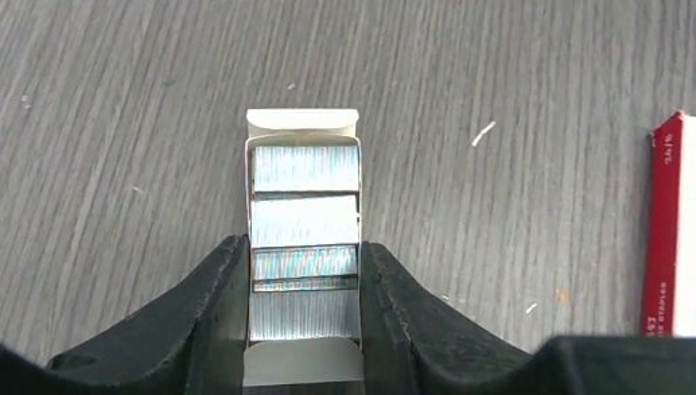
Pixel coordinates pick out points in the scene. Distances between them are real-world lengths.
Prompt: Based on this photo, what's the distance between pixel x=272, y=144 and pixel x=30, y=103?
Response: Approximately 8.1 cm.

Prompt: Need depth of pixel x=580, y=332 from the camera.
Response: Approximately 14.9 cm.

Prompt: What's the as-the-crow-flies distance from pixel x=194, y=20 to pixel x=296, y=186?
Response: Approximately 7.0 cm.

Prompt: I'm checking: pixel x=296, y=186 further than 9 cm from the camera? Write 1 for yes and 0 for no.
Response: 1

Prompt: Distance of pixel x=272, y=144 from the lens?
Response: Approximately 14.9 cm.

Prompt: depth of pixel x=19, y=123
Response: Approximately 16.8 cm.

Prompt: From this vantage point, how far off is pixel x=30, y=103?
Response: Approximately 17.0 cm.

